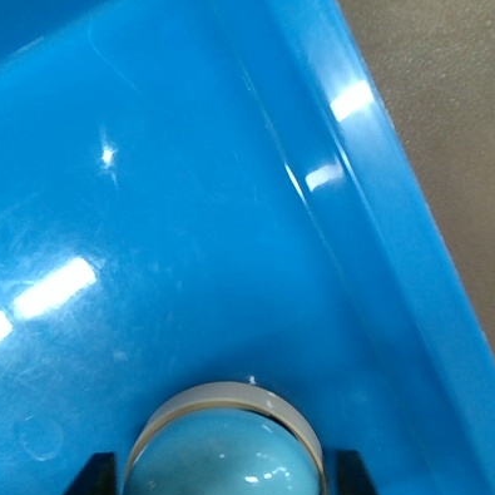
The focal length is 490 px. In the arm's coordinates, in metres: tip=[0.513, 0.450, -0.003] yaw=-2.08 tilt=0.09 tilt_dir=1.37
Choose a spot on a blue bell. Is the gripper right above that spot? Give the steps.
Blue bell: at (223, 480)
Where the gripper would land: (225, 469)
Gap right in the image ≈ 0.005 m
Gap up in the image ≈ 0.018 m (as if seen from straight overhead; perspective puts the point's pixel below the landing spot)
Image right, in the arm's axes = (cos(yaw), sin(yaw)) = (cos(-2.08), sin(-2.08)) = (-0.487, -0.873)
Image up, in the arm's axes = (-sin(yaw), cos(yaw)) = (0.873, -0.487)
Move = gap right * image right + gap up * image up = 0.005 * (-0.487, -0.873) + 0.018 * (0.873, -0.487) = (0.013, -0.013) m
Goal = tip + move = (0.513, 0.450) + (0.013, -0.013) = (0.526, 0.437) m
Length of the move = sqrt(0.013^2 + (-0.013)^2) = 0.018 m
Lined up (within 0.02 m)? 0.018 < 0.02, so yes
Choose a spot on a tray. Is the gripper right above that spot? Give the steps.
Tray: at (424, 303)
Where the gripper would land: (225, 469)
Gap right in the image ≈ 0.056 m
Gap up in the image ≈ 0.061 m
Image right, in the arm's axes = (cos(yaw), sin(yaw)) = (cos(-2.08), sin(-2.08)) = (-0.487, -0.873)
Image up, in the arm's axes = (-sin(yaw), cos(yaw)) = (0.873, -0.487)
Move = gap right * image right + gap up * image up = 0.056 * (-0.487, -0.873) + 0.061 * (0.873, -0.487) = (0.026, -0.079) m
Goal = tip + move = (0.513, 0.450) + (0.026, -0.079) = (0.539, 0.371) m
Length of the move = sqrt(0.026^2 + (-0.079)^2) = 0.083 m
Lined up (within 0.02 m)? 0.083 >= 0.02, so no
